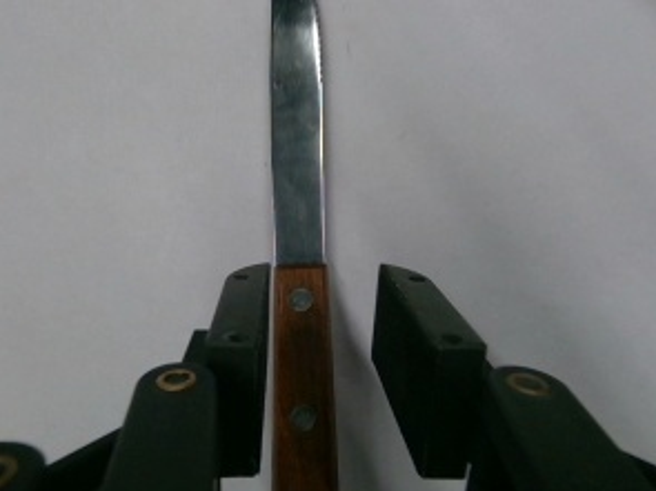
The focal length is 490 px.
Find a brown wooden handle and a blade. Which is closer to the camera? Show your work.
Brown wooden handle: pixel (303, 383), depth ≈ 9.1 cm
Blade: pixel (294, 63), depth ≈ 13.9 cm
Depths: 9.1 < 13.9
Closer to the camera: brown wooden handle
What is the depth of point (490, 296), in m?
0.120
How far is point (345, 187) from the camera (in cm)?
13.0
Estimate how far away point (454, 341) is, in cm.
7.2
